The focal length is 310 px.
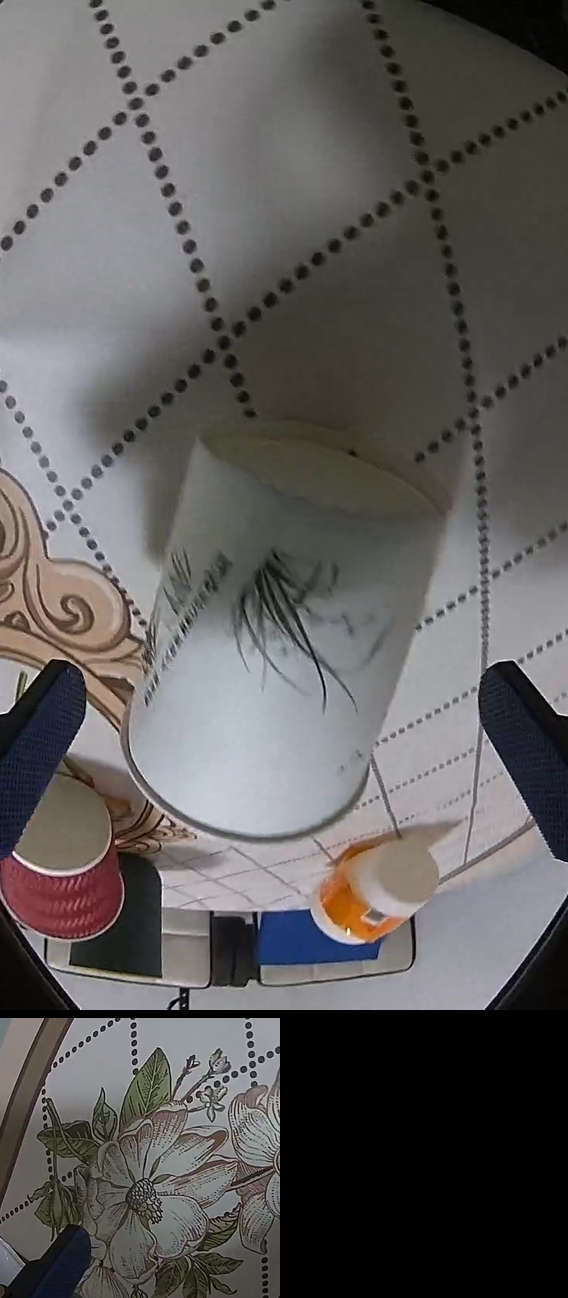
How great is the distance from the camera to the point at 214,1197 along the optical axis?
0.467 feet

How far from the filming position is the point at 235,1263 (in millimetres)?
143

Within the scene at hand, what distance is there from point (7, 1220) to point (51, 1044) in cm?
11.1

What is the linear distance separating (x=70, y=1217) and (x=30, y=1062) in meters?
0.091

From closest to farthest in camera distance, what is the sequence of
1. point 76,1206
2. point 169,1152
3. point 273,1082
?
point 273,1082, point 169,1152, point 76,1206

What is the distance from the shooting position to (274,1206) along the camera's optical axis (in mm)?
133

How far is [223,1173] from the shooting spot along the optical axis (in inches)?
5.48

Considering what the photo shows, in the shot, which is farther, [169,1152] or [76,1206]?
[76,1206]

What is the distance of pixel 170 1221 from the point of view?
0.151 m

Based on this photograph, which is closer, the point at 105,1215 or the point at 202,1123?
the point at 202,1123

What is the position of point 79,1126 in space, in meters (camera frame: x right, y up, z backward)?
(-0.032, 0.016, -0.160)

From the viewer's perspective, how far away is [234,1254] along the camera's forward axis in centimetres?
14.3

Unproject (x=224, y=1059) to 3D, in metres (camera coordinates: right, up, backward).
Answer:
(0.038, 0.046, -0.132)

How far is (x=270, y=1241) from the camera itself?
0.446 feet

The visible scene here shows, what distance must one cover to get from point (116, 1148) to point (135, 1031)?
59 mm

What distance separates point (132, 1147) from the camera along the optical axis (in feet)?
0.499

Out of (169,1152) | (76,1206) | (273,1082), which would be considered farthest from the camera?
(76,1206)

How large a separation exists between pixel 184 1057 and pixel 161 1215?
0.078 m

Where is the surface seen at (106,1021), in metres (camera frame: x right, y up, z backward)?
(-0.020, 0.070, -0.149)

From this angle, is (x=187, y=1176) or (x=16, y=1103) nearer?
(x=187, y=1176)

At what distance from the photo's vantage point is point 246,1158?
0.134m

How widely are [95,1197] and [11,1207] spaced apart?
0.210 ft

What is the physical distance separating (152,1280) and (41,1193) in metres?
0.079
